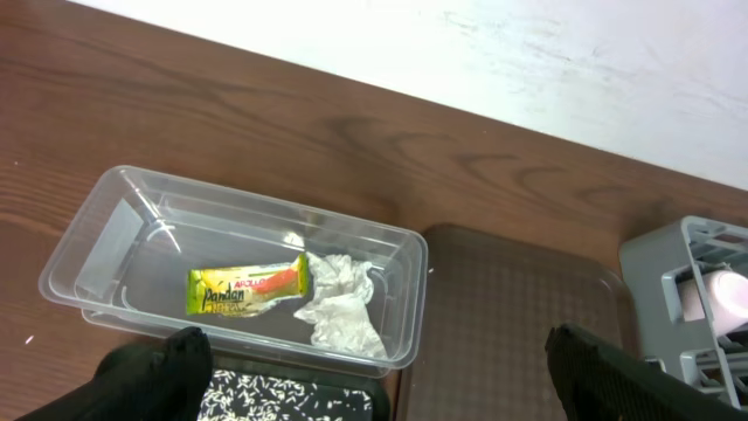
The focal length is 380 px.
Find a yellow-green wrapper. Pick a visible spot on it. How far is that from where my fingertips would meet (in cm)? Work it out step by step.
Where the fingertips would meet: at (372, 345), depth ~ 9.5 cm
Yellow-green wrapper: at (237, 291), depth ~ 41.4 cm
Ahead = object depth - fingertip depth = 41.4 - 9.5 = 31.9 cm
Right of the fingertips ~ -15.0 cm
Down from the fingertips ~ 5.5 cm
Straight-line distance = sqrt(ahead**2 + right**2 + down**2) = sqrt(31.9**2 + (-15.0)**2 + 5.5**2) = 35.7 cm
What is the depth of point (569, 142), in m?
0.646
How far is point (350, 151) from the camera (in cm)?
55.0
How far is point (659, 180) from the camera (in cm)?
64.6
